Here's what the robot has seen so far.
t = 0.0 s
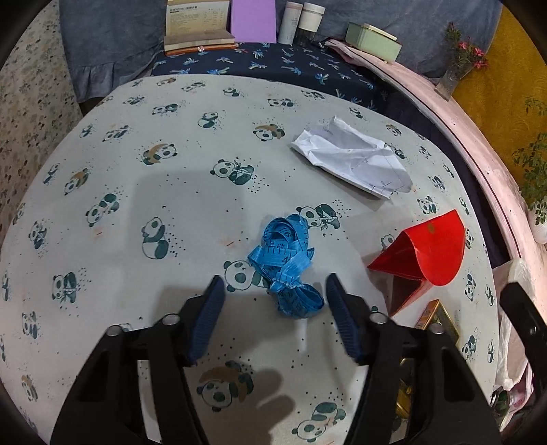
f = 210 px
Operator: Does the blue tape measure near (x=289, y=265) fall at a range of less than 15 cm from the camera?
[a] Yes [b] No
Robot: [a] Yes
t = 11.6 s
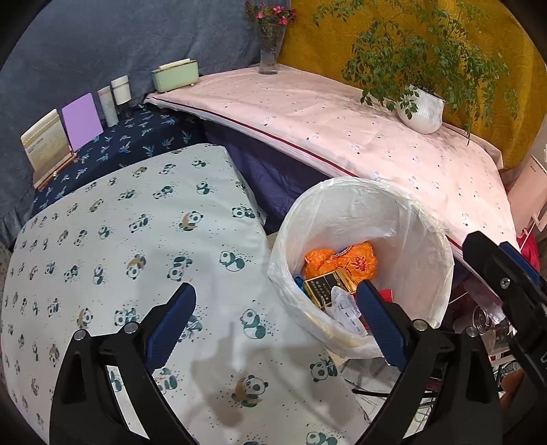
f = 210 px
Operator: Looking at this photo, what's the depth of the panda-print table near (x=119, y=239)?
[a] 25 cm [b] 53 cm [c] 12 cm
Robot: [a] 25 cm
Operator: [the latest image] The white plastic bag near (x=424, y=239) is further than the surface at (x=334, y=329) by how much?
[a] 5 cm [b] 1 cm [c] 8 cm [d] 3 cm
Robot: [c] 8 cm
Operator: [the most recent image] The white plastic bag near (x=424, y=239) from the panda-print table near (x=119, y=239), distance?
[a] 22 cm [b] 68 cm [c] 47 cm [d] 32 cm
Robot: [c] 47 cm
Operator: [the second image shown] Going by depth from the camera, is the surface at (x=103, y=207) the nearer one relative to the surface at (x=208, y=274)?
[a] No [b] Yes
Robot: [a] No
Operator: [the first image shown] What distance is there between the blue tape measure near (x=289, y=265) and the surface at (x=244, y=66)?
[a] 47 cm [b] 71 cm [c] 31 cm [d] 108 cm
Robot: [a] 47 cm
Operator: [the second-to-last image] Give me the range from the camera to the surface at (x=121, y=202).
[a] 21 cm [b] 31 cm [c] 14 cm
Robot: [c] 14 cm
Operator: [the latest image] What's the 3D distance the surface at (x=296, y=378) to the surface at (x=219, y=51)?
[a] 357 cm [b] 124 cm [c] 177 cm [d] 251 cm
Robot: [b] 124 cm
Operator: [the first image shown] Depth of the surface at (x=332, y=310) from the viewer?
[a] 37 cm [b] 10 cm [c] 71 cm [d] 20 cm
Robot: [b] 10 cm
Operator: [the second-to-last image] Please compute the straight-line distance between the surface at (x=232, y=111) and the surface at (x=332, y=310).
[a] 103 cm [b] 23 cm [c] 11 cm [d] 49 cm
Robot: [b] 23 cm
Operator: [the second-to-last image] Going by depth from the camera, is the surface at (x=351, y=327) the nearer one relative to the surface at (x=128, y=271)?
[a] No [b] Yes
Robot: [b] Yes
